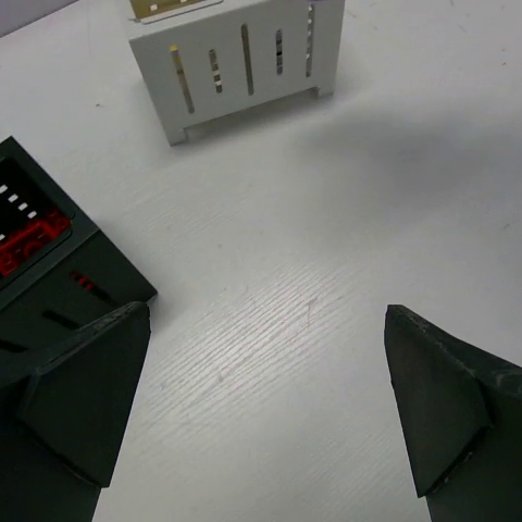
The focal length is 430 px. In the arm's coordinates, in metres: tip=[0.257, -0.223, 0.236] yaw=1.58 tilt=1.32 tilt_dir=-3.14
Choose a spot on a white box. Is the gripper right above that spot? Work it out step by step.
White box: pixel (214, 59)
Going straight down, the gripper lands at: (273, 399)
Error right in the image ≈ -0.052 m
Error up in the image ≈ 0.276 m
Image right, in the arm's axes = (cos(yaw), sin(yaw)) = (cos(1.58), sin(1.58)) = (-0.009, 1.000)
Image up, in the arm's axes = (-sin(yaw), cos(yaw)) = (-1.000, -0.009)
Move = error right × image right + error up × image up = -0.052 × (-0.009, 1.000) + 0.276 × (-1.000, -0.009) = (-0.276, -0.054) m
Target = tip + move = (0.257, -0.223) + (-0.276, -0.054) = (-0.019, -0.277) m
Distance to move = √((-0.276)² + (-0.054)²) = 0.281 m
Lined up (within 0.02 m)? 0.281 ≥ 0.02, so no
